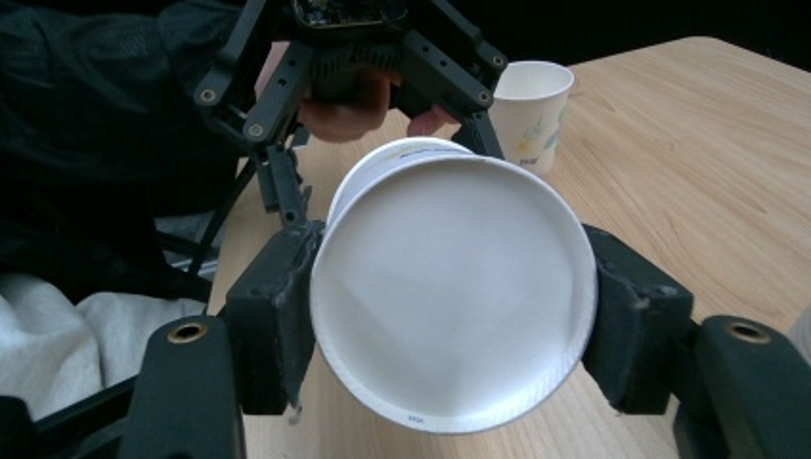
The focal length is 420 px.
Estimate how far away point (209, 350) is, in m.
0.06
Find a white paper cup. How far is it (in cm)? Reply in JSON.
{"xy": [454, 280], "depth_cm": 8.1}
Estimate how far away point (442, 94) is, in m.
0.19
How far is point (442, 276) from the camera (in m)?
0.08
